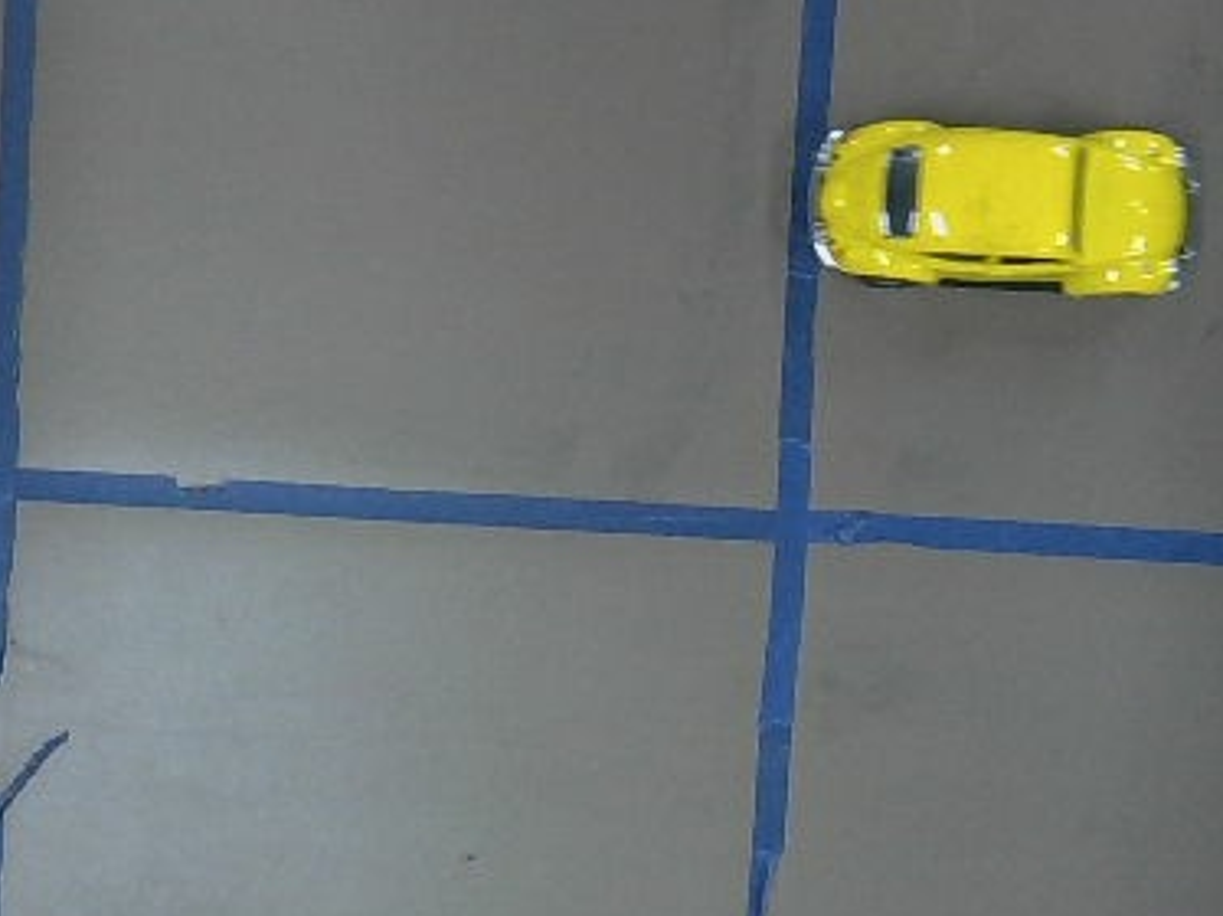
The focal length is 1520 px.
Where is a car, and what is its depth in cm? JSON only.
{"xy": [920, 201], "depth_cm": 44.3}
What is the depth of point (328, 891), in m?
0.480
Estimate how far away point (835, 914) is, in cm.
47.7
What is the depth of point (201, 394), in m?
0.471
